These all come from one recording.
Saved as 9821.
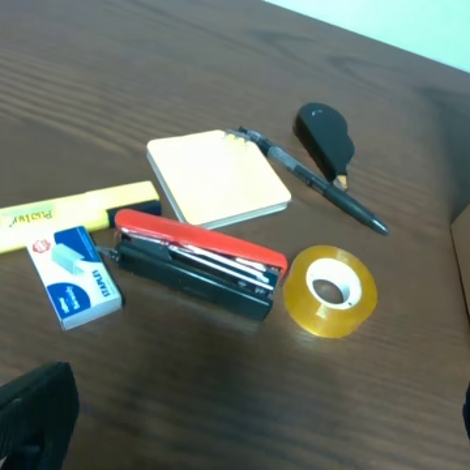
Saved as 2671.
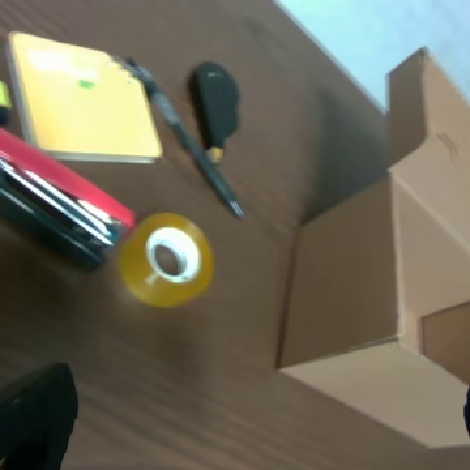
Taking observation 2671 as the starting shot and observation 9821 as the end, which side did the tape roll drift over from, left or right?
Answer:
left
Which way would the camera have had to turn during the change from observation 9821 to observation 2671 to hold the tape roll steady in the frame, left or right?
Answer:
left
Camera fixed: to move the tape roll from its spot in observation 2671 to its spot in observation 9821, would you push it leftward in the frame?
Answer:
no
